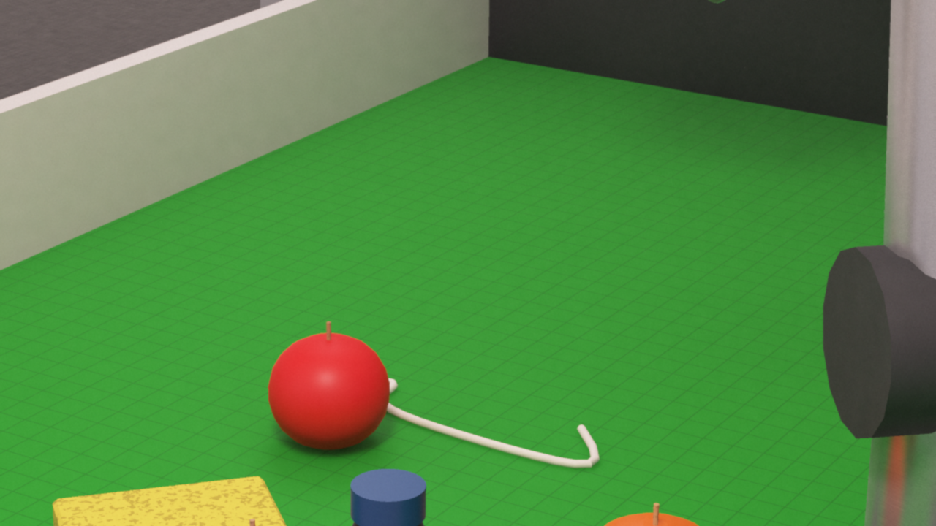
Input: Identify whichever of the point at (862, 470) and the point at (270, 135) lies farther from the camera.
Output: point at (270, 135)
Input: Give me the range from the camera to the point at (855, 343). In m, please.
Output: 1.06
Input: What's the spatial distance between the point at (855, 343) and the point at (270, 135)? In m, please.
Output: 0.84
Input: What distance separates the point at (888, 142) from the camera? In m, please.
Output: 1.05
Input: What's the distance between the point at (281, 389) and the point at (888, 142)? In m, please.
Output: 0.40
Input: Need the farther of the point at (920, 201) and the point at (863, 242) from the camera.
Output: point at (863, 242)
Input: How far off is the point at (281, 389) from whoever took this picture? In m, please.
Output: 1.30
